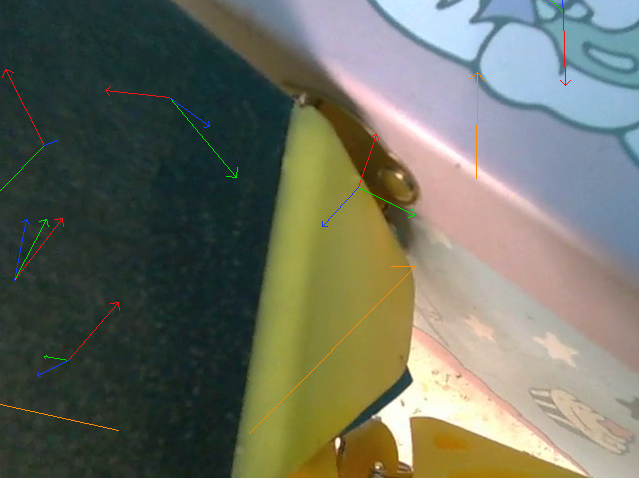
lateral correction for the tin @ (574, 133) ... Right
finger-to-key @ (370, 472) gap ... 0.7 cm
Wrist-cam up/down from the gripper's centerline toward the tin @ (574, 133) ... Up
